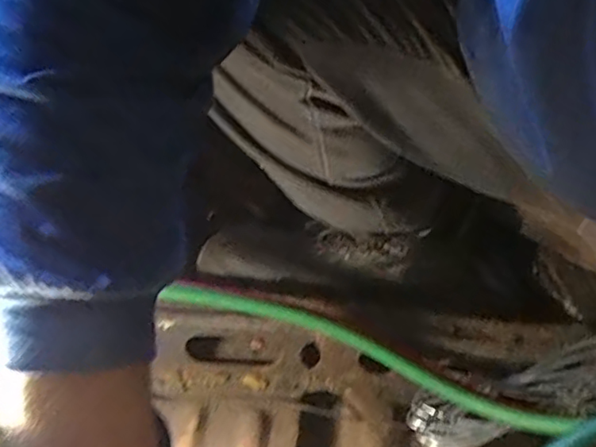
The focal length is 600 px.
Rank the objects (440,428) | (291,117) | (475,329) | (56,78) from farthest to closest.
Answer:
(475,329)
(440,428)
(291,117)
(56,78)

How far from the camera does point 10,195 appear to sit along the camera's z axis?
0.253 metres

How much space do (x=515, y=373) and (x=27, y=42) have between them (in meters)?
0.470

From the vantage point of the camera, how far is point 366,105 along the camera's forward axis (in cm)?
41.8

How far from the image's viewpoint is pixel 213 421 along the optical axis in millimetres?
524

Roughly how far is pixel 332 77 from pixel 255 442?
0.297m

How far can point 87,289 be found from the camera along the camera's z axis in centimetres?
24.7

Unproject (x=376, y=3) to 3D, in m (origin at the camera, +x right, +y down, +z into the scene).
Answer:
(0.048, -0.134, 0.374)

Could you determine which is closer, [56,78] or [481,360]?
[56,78]

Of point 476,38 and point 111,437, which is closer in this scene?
point 111,437

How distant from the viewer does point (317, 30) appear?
0.371 m

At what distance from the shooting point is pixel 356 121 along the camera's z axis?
1.399 feet

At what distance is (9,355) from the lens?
10.32 inches

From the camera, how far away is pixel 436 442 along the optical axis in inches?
19.69

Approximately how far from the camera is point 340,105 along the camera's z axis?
1.360ft

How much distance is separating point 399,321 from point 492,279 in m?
0.219

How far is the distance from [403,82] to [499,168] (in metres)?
0.103

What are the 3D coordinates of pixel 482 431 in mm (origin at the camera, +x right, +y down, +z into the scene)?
(153, 172, 499)

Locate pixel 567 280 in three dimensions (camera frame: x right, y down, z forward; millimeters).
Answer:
(289, 61, 652)

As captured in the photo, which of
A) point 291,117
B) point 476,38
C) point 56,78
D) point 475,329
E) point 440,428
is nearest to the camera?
point 56,78

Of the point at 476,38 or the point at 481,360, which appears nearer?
the point at 476,38

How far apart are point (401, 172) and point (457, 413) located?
0.708ft

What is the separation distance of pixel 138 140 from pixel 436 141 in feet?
0.796
